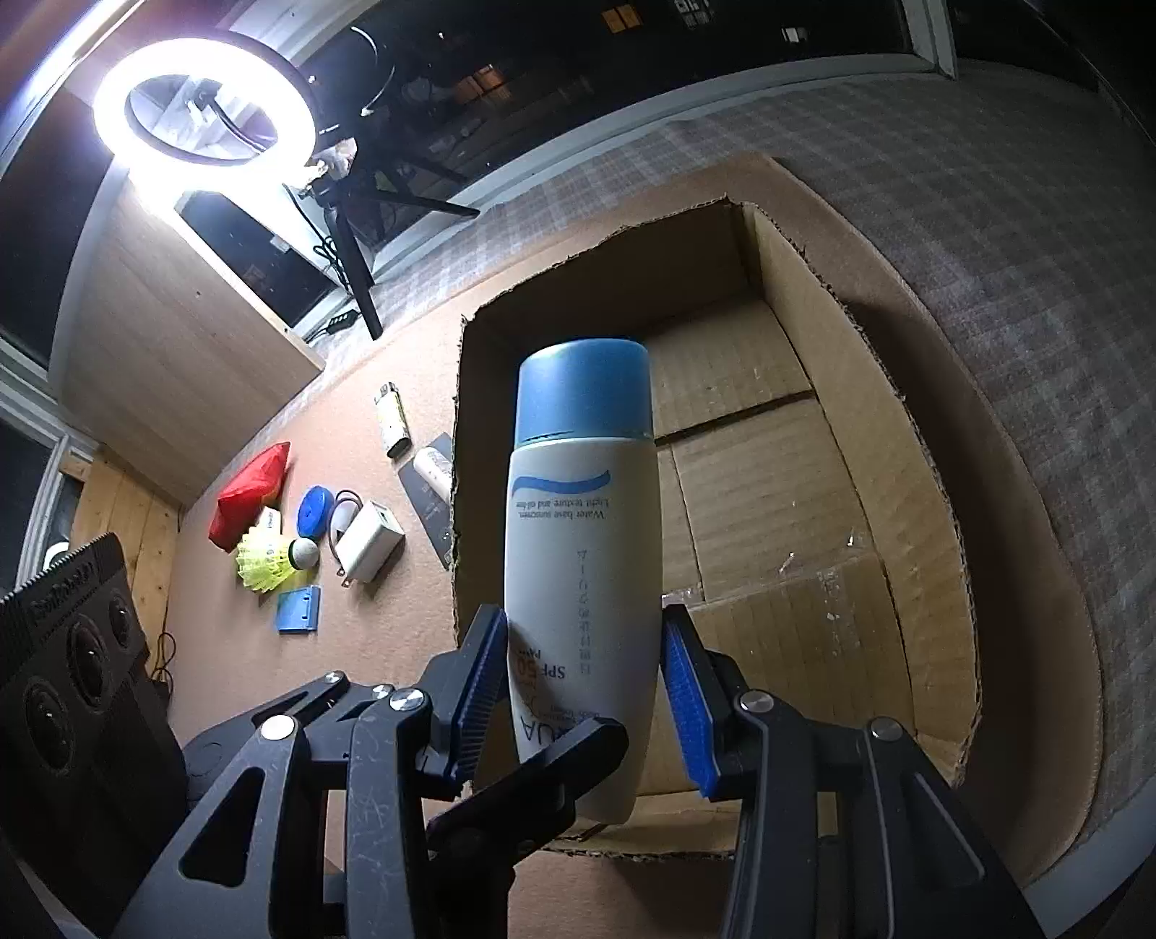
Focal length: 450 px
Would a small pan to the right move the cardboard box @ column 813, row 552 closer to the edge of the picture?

No.

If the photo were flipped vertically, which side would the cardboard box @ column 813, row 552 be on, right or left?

Right.

